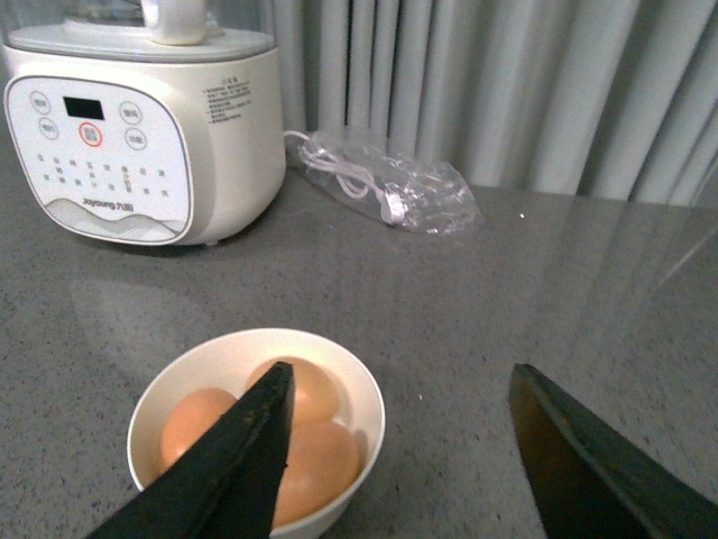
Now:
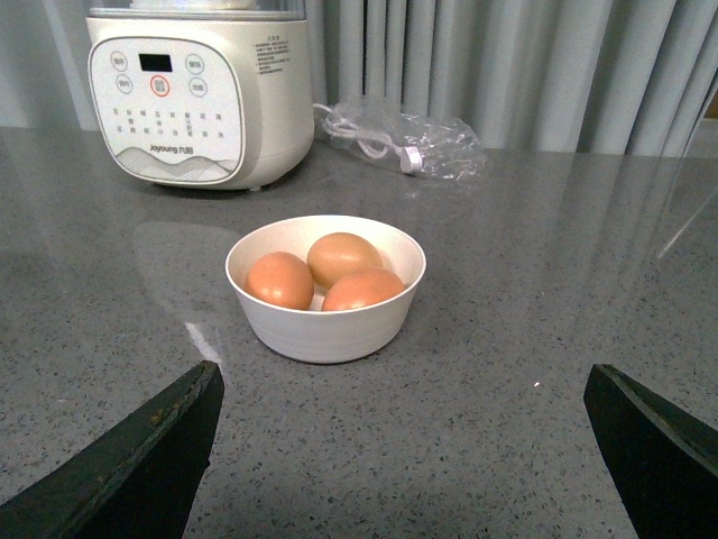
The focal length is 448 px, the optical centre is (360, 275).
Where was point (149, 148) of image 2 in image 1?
[82, 202]
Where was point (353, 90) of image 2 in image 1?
[335, 114]
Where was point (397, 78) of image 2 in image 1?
[384, 104]
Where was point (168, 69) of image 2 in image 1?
[100, 116]
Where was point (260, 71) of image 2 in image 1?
[213, 119]
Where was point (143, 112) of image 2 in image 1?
[72, 162]
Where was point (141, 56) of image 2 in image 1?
[67, 100]
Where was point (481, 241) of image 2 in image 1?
[463, 335]
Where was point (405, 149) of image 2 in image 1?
[386, 198]
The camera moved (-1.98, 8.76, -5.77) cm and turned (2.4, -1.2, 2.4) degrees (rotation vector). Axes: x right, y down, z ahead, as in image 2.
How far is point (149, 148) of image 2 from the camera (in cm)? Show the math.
In image 1: (82, 202)
Lens distortion: small
Corrected for the turn = (82, 202) rotated by (-2.4, 1.2, -2.4) degrees = (94, 233)
Shift in y = 233 − 148 = 85 px
Pixels from centre = 233 − 275 = -42 px
Depth = (focal length × move down − pixels from centre × move ahead) ÷ shift = (448 × 8.76 − (-42) × (-5.77)) ÷ 85 = (3924.48 − 242.34) ÷ 85 = 3682.14 ÷ 85 = 43.3 cm
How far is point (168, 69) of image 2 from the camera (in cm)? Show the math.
In image 1: (100, 116)
Lens distortion: small
Corrected for the turn = (100, 116) rotated by (-2.4, 1.2, -2.4) degrees = (110, 149)
Shift in y = 149 − 69 = 80 px
Pixels from centre = 149 − 275 = -126 px
Depth = (focal length × move down − pixels from centre × move ahead) ÷ shift = (448 × 8.76 − (-126) × (-5.77)) ÷ 80 = (3924.48 − 727.02) ÷ 80 = 3197.46 ÷ 80 = 40.0 cm
